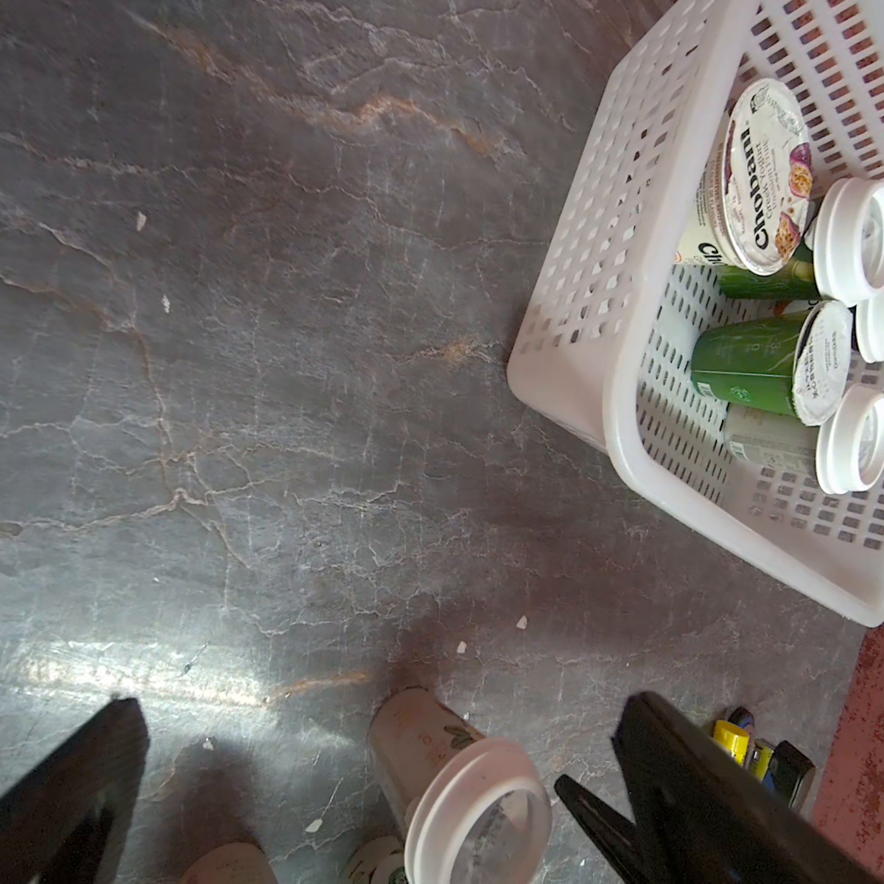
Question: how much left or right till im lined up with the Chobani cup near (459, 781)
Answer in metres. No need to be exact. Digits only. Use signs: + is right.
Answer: 0.03

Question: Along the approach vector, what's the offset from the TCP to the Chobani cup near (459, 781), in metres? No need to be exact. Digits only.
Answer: 0.06

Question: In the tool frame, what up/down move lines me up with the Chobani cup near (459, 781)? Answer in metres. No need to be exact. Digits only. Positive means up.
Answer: -0.13

